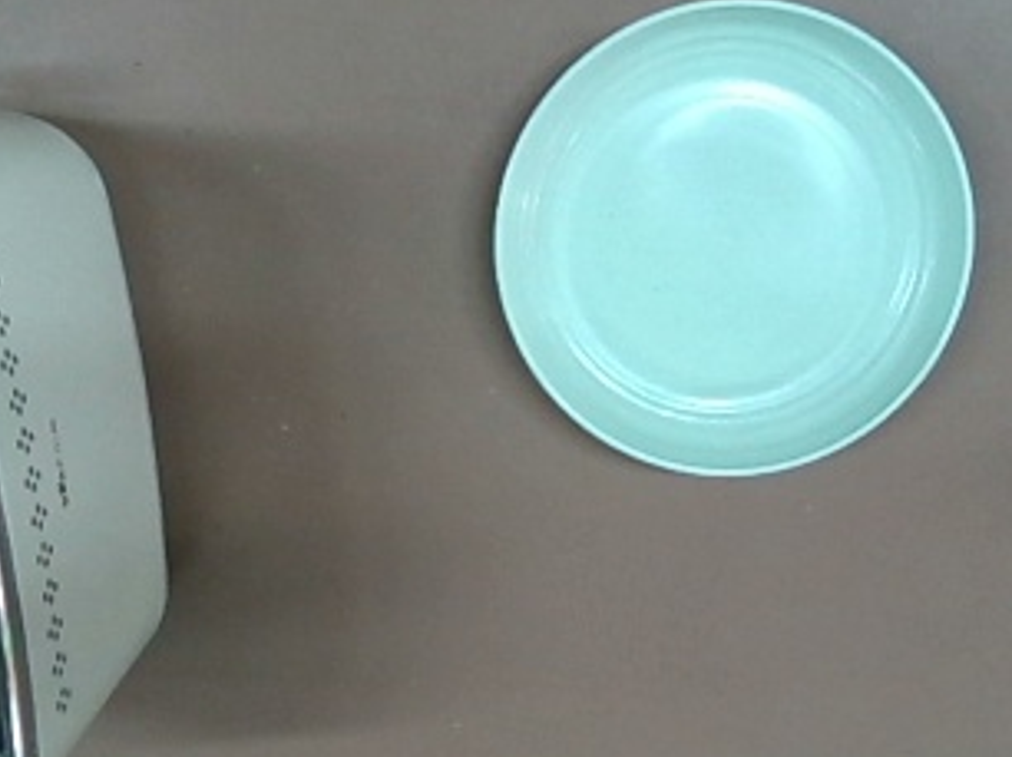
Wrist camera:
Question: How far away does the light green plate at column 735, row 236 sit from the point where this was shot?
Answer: The light green plate at column 735, row 236 sits about 21.5 inches away.

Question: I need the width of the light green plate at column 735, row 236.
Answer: roughly 7.7 inches

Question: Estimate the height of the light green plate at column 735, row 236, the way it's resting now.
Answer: It's 0.7 inches tall.

